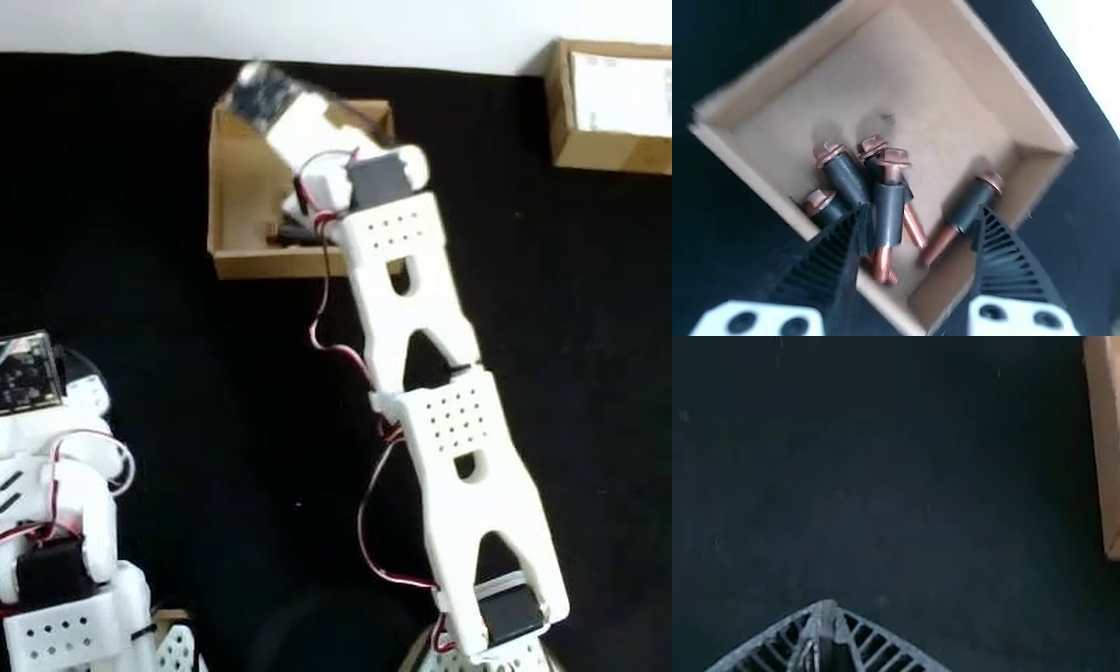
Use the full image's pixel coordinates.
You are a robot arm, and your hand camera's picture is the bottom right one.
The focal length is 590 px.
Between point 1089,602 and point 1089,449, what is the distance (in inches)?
3.61

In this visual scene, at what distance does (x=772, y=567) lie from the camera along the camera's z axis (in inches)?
9.61

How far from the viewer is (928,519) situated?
26.1 centimetres

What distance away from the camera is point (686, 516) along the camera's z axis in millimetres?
266

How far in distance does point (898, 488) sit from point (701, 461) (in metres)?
0.099

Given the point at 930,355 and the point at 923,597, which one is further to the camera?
the point at 930,355

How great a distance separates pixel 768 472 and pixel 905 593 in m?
0.097

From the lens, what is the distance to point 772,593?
0.235 meters

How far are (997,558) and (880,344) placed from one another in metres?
0.174

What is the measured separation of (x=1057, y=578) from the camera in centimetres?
23.6

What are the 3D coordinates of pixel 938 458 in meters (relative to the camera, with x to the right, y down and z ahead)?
(0.020, -0.022, 0.288)

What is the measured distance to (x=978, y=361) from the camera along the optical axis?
34.5cm

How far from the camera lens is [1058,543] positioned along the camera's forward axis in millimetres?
249

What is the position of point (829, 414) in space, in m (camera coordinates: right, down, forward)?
(-0.035, -0.048, 0.315)

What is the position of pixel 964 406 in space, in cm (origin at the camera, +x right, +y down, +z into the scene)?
(3.6, -5.2, 31.6)

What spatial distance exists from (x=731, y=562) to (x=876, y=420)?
0.360ft

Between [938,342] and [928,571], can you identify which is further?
[938,342]

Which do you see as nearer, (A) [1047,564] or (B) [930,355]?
(A) [1047,564]

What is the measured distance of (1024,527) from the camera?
10.05 inches

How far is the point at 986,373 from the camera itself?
1.103ft

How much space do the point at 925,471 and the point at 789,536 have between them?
0.237 ft
